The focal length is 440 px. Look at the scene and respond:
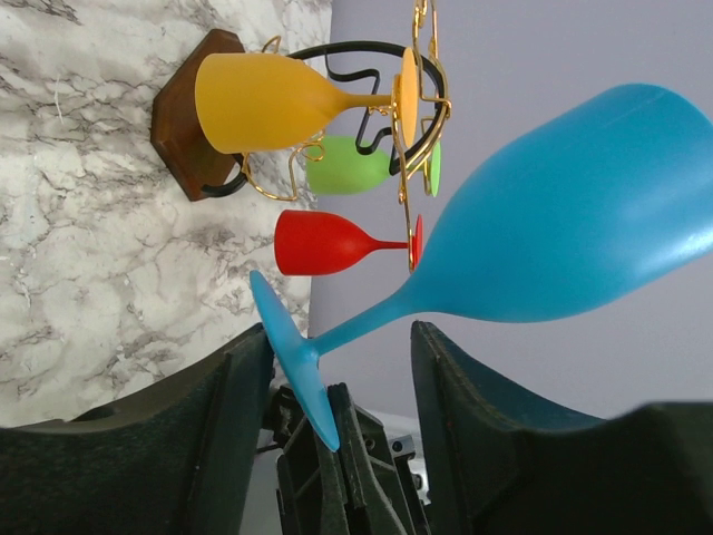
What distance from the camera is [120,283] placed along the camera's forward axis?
1.429 feet

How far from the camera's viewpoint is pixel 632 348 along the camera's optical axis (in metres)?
0.774

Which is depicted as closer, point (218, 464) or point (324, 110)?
point (218, 464)

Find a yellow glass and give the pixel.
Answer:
(279, 103)

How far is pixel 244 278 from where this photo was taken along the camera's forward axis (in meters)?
0.659

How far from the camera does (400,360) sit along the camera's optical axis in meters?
0.907

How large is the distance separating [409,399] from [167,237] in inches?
23.73

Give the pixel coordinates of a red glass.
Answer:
[329, 242]

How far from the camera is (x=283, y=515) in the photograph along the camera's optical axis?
21.9cm

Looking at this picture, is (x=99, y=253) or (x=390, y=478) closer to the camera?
(x=390, y=478)

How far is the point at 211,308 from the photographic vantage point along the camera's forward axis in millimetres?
585

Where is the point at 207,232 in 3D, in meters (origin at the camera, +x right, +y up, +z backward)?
(-0.198, 0.053, -0.564)

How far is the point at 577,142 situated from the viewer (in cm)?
15.4

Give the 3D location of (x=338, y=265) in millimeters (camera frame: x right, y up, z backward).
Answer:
(-27, 9, -520)

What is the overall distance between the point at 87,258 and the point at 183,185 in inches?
5.70

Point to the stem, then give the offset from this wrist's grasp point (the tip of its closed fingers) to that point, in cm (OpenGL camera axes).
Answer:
[357, 326], offset (0.6, -0.2, -1.8)

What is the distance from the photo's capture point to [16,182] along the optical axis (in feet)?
1.084

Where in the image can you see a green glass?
(345, 165)

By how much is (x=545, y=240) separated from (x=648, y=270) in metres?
0.042

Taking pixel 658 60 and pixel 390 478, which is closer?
pixel 390 478

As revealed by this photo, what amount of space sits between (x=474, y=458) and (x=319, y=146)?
51.1 centimetres
